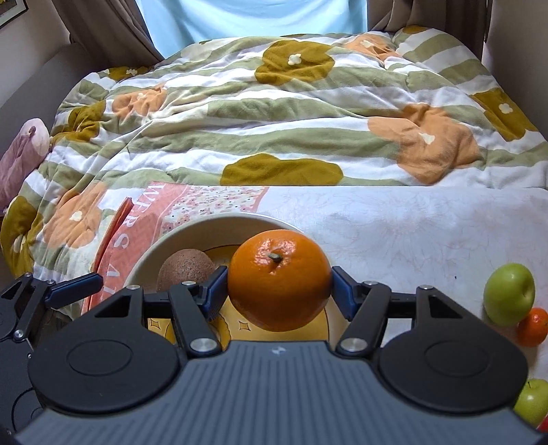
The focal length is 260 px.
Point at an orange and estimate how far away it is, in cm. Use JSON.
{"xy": [279, 277], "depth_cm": 11.4}
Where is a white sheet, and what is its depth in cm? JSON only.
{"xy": [411, 232], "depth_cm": 21.7}
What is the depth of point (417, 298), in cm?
7.9
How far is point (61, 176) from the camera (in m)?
0.617
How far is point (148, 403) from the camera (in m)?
0.035
